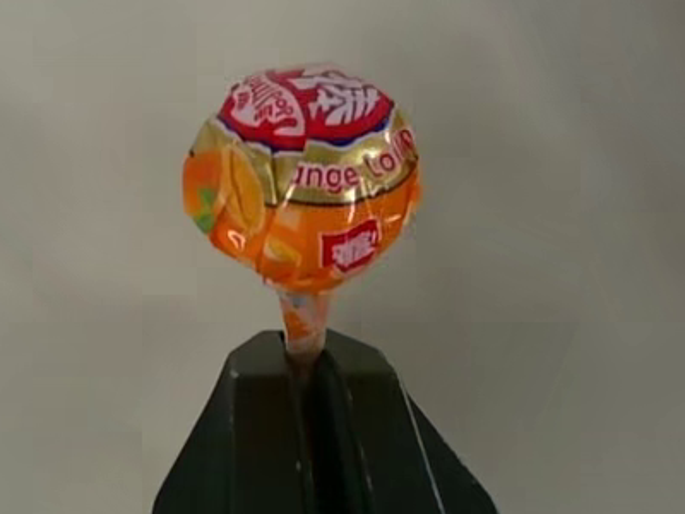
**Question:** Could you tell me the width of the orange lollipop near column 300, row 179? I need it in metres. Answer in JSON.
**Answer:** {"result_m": 0.027}

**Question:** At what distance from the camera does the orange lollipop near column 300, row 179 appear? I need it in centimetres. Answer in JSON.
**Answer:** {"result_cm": 7.6}

